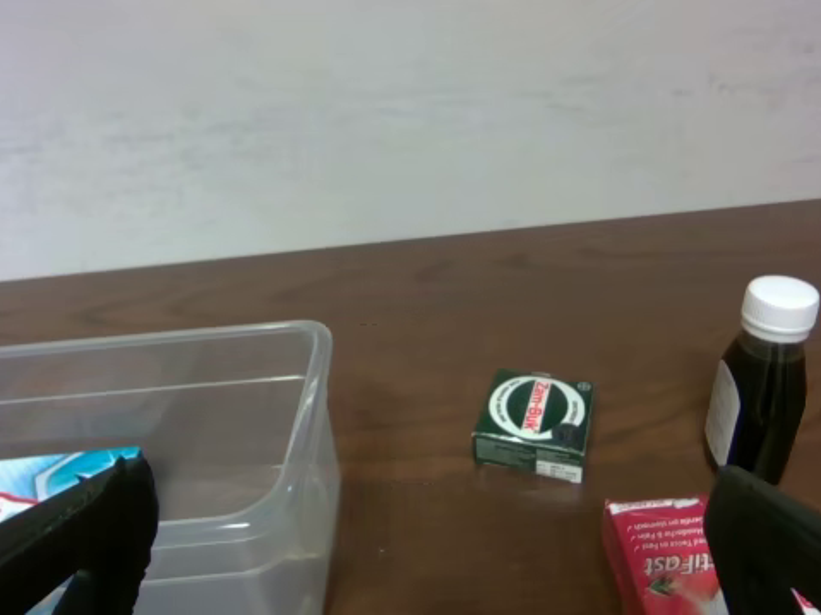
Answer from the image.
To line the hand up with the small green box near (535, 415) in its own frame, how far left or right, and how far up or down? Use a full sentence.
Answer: Aligning the claw with the small green box near (535, 415) in the gripper frame takes 60 mm right and 121 mm down.
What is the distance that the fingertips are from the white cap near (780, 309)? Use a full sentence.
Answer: Measured at the fingertips, my distance to the white cap near (780, 309) is 221 mm.
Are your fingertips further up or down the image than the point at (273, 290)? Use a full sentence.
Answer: In the image, the fingertips appear further down.
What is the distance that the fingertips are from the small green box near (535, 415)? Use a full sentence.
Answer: Measured at the fingertips, my distance to the small green box near (535, 415) is 237 mm.
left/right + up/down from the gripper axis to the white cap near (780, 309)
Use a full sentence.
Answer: Aligning the claw with the white cap near (780, 309) in the end effector's frame takes 156 mm right and 33 mm down.
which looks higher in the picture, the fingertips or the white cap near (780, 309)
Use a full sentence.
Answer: The white cap near (780, 309) is higher in the picture.
